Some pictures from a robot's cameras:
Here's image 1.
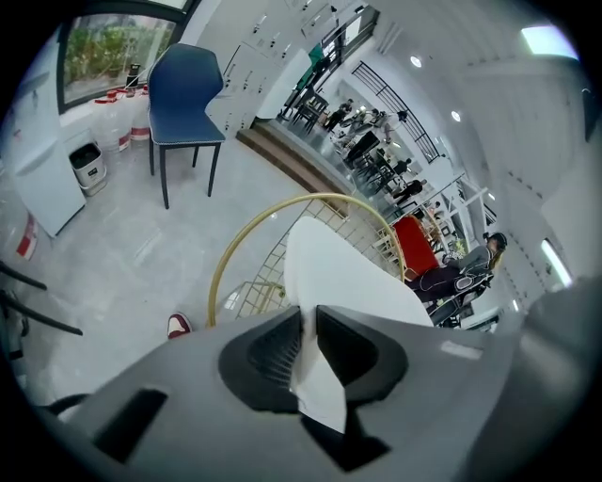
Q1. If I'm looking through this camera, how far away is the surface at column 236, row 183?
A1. 1103mm.

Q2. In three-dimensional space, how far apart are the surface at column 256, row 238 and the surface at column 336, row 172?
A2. 1814mm.

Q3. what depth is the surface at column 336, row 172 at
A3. 2148mm.

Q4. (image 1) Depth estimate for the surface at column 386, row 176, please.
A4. 3470mm.

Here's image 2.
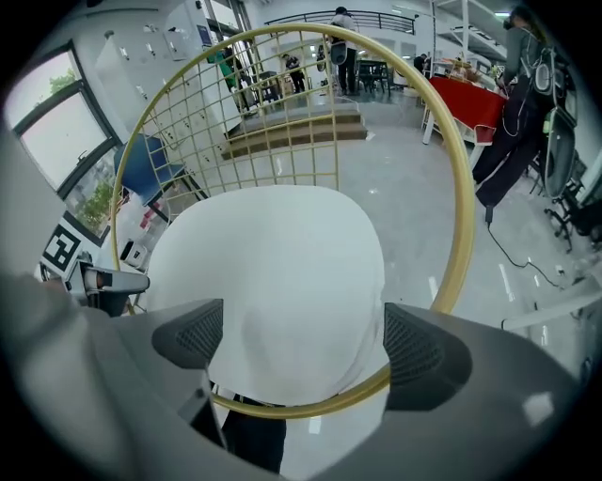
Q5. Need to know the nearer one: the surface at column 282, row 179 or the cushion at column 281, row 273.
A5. The cushion at column 281, row 273.

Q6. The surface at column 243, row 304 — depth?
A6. 147mm.

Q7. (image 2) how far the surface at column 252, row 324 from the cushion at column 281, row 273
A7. 64mm.

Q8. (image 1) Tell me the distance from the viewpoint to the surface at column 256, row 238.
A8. 962mm.

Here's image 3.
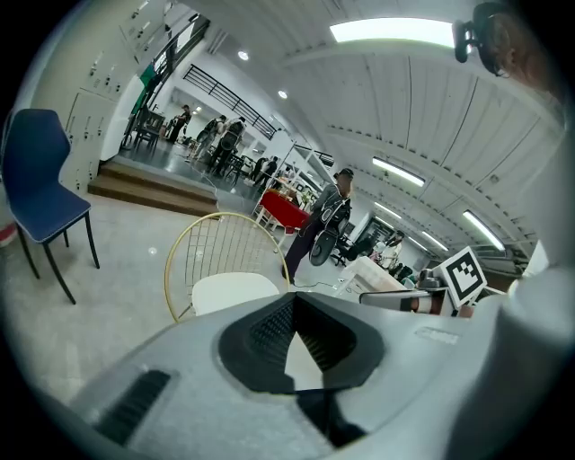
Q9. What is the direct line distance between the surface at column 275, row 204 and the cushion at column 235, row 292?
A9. 1797mm.

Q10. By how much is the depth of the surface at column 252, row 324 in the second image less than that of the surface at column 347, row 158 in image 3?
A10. 3808mm.

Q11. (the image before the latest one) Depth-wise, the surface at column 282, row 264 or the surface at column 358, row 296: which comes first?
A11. The surface at column 358, row 296.

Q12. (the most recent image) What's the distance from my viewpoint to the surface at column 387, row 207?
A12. 4630mm.

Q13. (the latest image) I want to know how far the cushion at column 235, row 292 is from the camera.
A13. 527mm.

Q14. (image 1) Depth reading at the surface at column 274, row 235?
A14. 1081mm.

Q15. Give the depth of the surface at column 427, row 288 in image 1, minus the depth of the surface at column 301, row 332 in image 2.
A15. 1045mm.

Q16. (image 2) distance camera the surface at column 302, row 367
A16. 98mm.

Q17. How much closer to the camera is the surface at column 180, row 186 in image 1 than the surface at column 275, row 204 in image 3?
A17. 1440mm.

